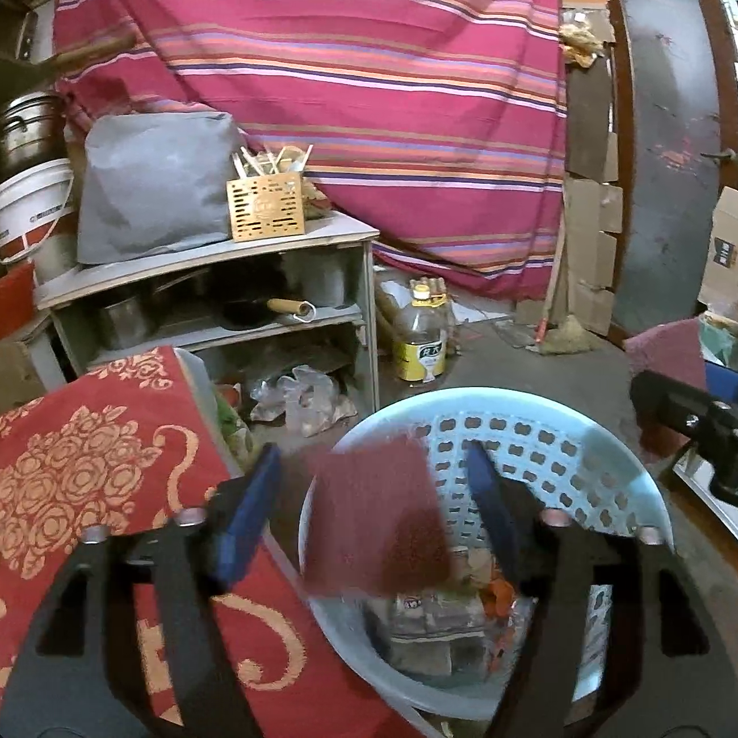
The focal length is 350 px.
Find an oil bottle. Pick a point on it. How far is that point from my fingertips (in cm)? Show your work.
Where the fingertips would meet: at (371, 452), depth ≈ 13.1 cm
Oil bottle: at (420, 329), depth ≈ 105.1 cm
Ahead = object depth - fingertip depth = 105.1 - 13.1 = 92.0 cm
Right of the fingertips ≈ 14.9 cm
Down from the fingertips ≈ -13.1 cm
Total distance = sqrt(ahead^2 + right^2 + down^2) = sqrt(92.0^2 + 14.9^2 + (-13.1)^2) = 94.1 cm
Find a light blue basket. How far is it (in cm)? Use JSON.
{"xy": [540, 441], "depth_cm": 28.2}
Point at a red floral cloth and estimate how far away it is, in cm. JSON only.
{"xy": [117, 449], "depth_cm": 25.1}
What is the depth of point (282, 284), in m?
0.785
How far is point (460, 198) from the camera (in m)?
1.077
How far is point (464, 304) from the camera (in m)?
1.424
